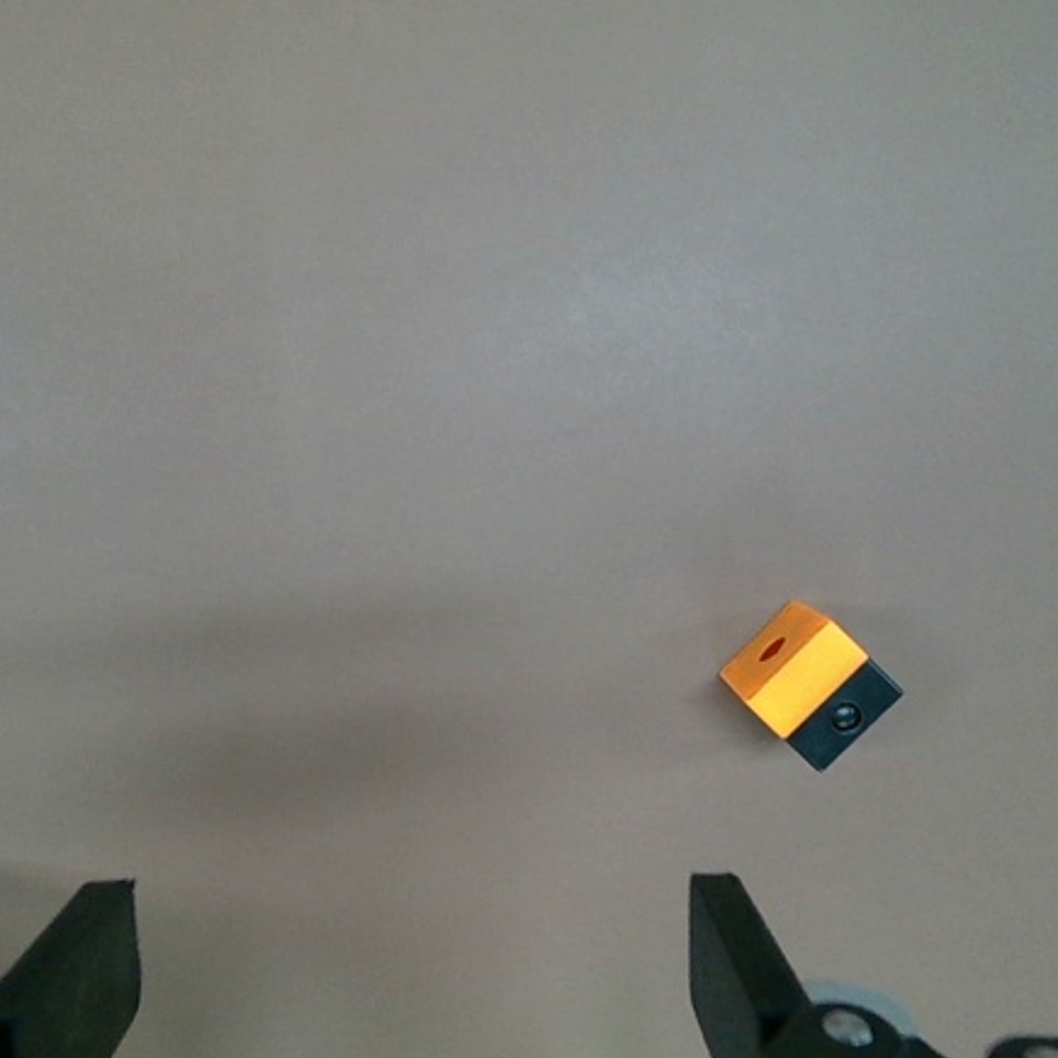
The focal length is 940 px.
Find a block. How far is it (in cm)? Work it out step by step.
Pixel: (806, 679)
Edge pixels: (761, 633), (860, 733)
Size in the image = √((860 − 761)² + (733 − 633)²) = 141 px
Actual size ≈ 8.8 cm
Distance from the camera = focal length × actual size ÷ size in the image = 940 × 8.8 ÷ 141 = 58.7 cm
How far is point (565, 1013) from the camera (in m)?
0.68
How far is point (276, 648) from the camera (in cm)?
64.7
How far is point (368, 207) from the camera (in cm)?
61.0
